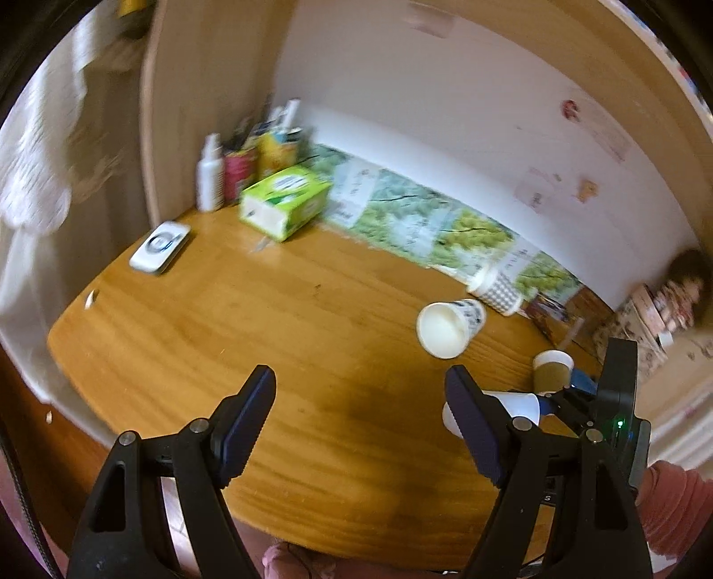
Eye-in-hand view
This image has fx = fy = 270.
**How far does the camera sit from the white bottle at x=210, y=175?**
36.1 cm

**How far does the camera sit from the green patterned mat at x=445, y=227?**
52.7 cm

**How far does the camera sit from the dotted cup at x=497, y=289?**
42.0 cm

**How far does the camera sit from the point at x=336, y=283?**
38.7 cm

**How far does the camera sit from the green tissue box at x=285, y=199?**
37.3 cm

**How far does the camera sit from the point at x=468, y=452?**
26.8 cm

